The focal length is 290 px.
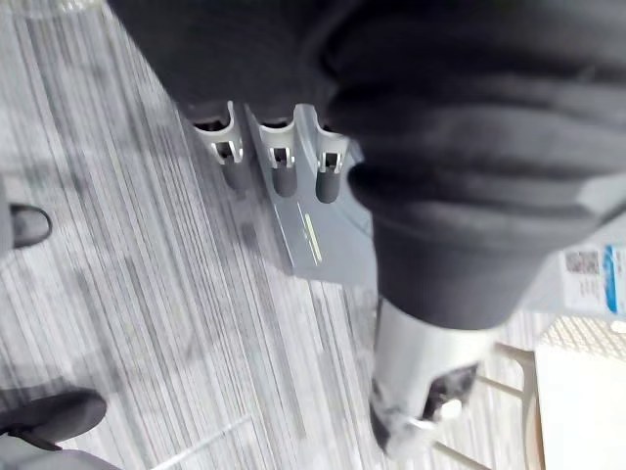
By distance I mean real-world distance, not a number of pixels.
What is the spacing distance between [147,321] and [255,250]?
9.66 inches

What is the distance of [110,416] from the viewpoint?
1.693 ft

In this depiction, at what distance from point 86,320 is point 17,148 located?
11.49 inches

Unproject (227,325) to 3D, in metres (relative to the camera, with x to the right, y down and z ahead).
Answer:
(-0.197, 0.176, 0.627)

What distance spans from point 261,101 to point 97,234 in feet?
1.87

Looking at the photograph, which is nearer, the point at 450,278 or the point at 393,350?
the point at 450,278

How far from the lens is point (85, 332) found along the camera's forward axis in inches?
19.68

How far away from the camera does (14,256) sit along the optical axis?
0.45 m

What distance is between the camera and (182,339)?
579mm

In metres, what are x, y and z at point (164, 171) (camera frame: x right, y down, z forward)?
(-0.297, -0.135, 0.565)

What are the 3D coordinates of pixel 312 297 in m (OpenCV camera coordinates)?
(-0.020, 0.137, 0.740)

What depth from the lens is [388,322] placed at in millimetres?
91

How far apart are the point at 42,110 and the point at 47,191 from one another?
0.13 metres

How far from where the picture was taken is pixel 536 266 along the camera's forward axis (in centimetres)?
7.1

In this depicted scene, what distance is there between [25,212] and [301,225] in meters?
0.45

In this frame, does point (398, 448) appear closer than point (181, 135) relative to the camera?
Yes

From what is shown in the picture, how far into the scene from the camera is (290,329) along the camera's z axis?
2.316ft

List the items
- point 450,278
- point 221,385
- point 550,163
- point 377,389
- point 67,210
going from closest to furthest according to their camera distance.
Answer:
1. point 550,163
2. point 450,278
3. point 377,389
4. point 67,210
5. point 221,385

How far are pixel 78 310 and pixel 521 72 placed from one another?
0.64 m

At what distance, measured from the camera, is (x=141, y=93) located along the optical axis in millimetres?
546

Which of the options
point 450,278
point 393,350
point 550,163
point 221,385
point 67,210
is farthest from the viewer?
point 221,385

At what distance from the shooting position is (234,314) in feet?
2.08
